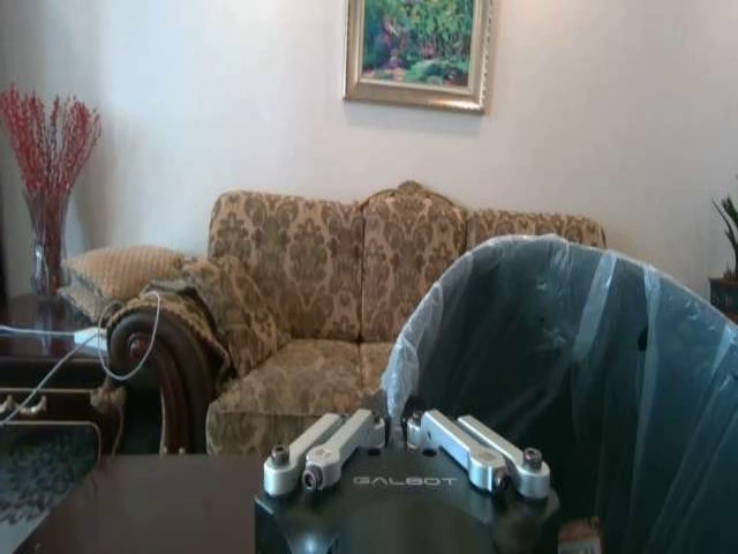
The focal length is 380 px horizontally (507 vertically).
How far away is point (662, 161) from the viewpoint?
228.5 cm

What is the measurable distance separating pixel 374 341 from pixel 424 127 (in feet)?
3.18

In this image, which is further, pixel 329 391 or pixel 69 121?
pixel 69 121

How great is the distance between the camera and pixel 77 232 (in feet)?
6.62

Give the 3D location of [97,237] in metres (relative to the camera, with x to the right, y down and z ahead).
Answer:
(-1.517, -0.164, 2.026)

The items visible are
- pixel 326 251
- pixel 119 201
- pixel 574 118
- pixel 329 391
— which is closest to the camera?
pixel 329 391

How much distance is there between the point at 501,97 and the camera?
216.5cm

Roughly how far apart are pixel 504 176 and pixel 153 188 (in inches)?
77.88

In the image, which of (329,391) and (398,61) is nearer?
(329,391)

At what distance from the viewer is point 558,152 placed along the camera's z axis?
2225 mm

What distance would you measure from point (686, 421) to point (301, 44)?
2150 millimetres

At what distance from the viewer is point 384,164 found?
2142 mm

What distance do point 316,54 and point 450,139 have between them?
32.45 inches

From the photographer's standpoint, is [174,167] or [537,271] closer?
[537,271]

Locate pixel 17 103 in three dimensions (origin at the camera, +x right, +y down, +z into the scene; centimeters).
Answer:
(-165.9, -60.2, 173.1)

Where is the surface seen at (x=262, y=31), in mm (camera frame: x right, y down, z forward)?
(-610, -990, 2011)

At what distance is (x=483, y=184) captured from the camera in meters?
2.20

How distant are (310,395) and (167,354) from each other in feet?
1.56

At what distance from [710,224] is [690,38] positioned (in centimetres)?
85.7

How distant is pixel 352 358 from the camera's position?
1620mm

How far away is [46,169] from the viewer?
5.956 feet

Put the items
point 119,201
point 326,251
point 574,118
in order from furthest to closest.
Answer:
point 574,118 > point 119,201 > point 326,251

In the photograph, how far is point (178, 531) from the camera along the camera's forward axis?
0.65 m
